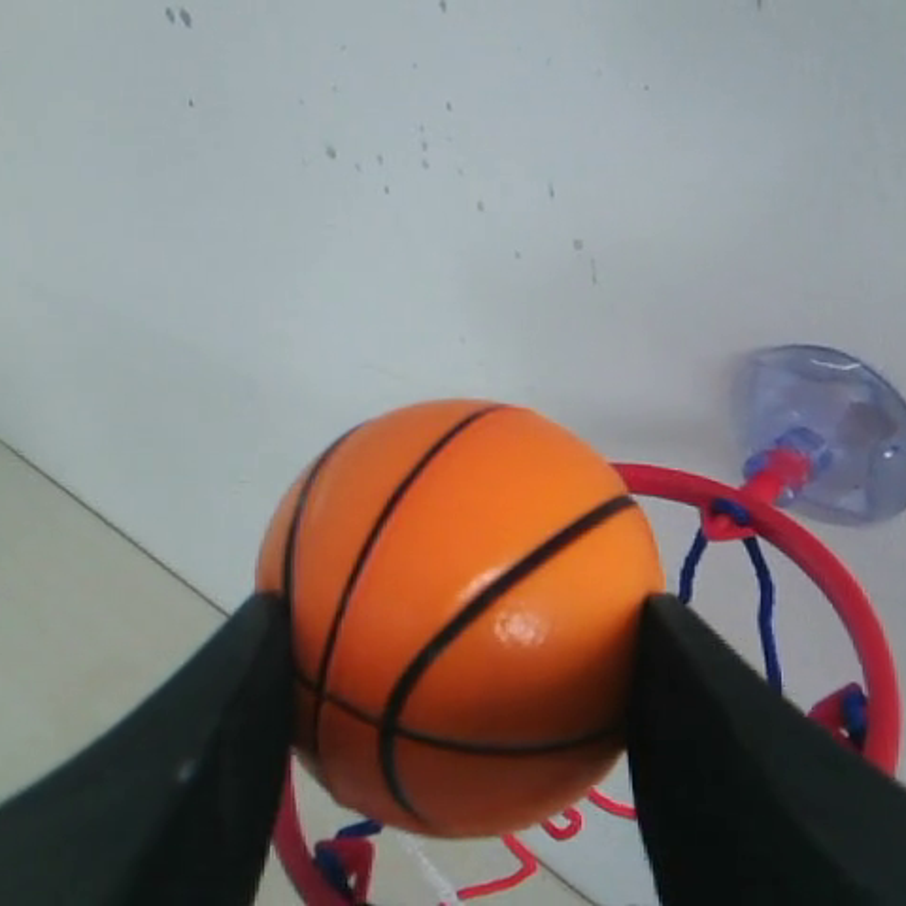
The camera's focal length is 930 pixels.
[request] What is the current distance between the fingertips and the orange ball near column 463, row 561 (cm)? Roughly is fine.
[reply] around 2 centimetres
